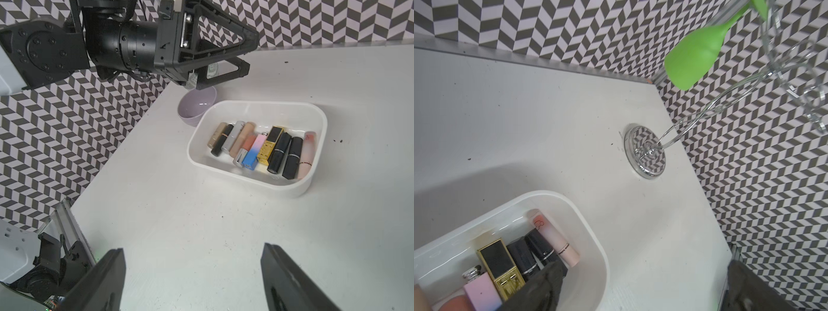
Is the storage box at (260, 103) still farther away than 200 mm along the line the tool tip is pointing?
Yes.

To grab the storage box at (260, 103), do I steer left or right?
Right.

